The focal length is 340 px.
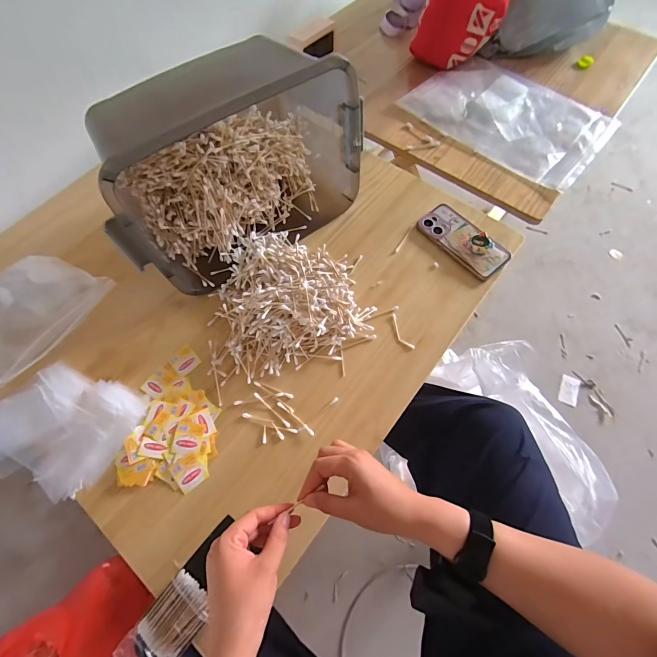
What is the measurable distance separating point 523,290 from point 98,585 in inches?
56.39

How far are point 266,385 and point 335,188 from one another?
383 mm

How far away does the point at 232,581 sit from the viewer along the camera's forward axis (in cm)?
31.3

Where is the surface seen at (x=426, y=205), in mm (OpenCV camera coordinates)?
(189, -238, 660)

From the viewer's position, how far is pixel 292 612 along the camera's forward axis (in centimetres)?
81.9

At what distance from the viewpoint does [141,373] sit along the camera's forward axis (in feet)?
1.763

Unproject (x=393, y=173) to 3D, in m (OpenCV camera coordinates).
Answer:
(0.132, -0.311, 0.689)

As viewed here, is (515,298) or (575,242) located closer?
(515,298)

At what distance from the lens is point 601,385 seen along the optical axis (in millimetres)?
1084

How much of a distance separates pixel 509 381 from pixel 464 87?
0.680 metres

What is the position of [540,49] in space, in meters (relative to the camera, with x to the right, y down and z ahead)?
(0.547, -0.723, 0.886)

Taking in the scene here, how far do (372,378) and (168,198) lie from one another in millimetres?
415

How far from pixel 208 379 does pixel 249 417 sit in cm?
8.9

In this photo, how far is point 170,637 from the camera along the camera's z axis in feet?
1.310

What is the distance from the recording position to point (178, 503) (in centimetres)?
46.2

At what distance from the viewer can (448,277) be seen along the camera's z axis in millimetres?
595

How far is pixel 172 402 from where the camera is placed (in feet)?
1.673

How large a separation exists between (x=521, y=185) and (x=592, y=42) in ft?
1.842

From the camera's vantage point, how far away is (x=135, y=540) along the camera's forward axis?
448 mm

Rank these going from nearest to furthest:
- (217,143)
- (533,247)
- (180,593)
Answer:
(180,593)
(217,143)
(533,247)

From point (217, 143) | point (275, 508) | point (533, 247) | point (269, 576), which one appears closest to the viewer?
point (269, 576)

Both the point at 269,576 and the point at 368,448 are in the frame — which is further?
the point at 368,448

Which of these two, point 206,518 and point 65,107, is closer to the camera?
point 206,518
